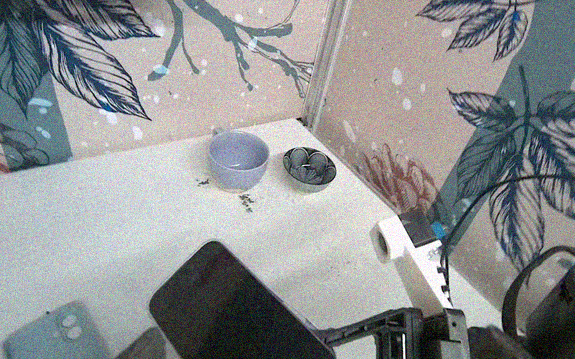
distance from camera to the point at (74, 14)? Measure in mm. 520 millimetres
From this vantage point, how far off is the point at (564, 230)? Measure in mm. 491 millimetres
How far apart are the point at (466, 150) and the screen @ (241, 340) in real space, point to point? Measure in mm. 543 millimetres
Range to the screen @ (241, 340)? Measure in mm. 238 millimetres
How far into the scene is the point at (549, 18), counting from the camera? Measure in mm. 429 millimetres
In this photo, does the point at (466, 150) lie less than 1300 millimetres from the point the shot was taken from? Yes
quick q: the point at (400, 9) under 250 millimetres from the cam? No
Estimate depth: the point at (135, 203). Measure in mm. 584 millimetres
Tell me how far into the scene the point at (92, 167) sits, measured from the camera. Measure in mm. 624 millimetres
